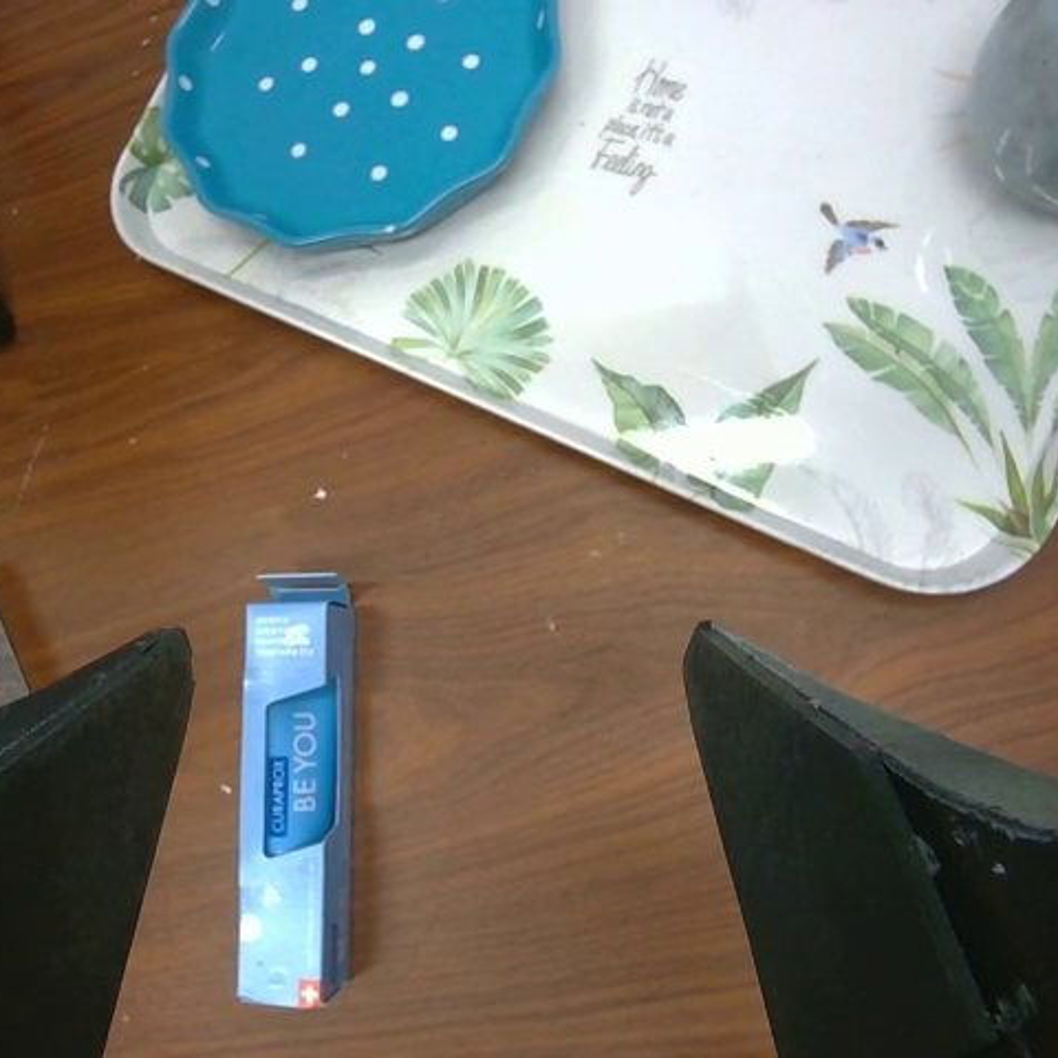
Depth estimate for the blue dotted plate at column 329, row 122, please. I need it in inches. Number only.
16.1
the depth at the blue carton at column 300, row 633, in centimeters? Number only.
35.7
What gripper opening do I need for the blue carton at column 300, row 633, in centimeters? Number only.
4.5
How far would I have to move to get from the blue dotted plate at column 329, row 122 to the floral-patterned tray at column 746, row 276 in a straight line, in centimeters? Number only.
20.7
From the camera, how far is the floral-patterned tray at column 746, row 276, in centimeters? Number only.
36.5
